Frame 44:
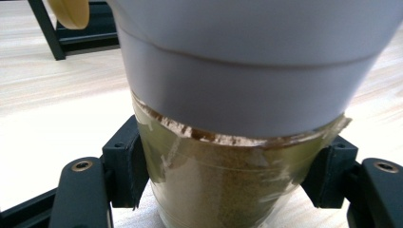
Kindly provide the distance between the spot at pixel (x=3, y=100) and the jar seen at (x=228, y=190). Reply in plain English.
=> The actual distance between the spot at pixel (x=3, y=100) and the jar seen at (x=228, y=190) is close to 10 in.
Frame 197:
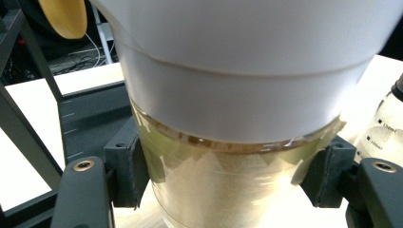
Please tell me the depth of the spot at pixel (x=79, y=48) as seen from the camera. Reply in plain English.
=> The depth of the spot at pixel (x=79, y=48) is 78 in.
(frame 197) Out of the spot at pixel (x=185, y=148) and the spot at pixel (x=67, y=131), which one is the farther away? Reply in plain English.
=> For the spot at pixel (x=185, y=148) versus the spot at pixel (x=67, y=131), the deeper object is the spot at pixel (x=67, y=131).
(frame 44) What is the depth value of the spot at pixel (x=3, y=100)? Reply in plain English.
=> By my estimate, the spot at pixel (x=3, y=100) is 8 in from the camera.
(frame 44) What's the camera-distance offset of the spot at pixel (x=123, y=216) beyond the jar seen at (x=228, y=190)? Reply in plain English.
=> How much farther the spot at pixel (x=123, y=216) is than the jar seen at (x=228, y=190) from the camera: 3 in.
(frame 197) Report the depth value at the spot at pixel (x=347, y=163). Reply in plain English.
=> The spot at pixel (x=347, y=163) lies at roughly 3 in from the camera.
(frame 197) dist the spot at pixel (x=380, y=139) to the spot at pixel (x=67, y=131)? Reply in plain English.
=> The straight-line distance between the spot at pixel (x=380, y=139) and the spot at pixel (x=67, y=131) is 13 in.
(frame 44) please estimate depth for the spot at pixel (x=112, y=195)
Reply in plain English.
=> The spot at pixel (x=112, y=195) sits 3 in from the camera.
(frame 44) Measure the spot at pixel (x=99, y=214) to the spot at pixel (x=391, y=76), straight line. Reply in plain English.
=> The spot at pixel (x=99, y=214) and the spot at pixel (x=391, y=76) sit about 15 in from each other.
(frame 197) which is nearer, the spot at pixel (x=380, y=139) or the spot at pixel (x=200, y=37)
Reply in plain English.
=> The spot at pixel (x=380, y=139) and the spot at pixel (x=200, y=37) differ in depth, and the closer of them is the spot at pixel (x=200, y=37).
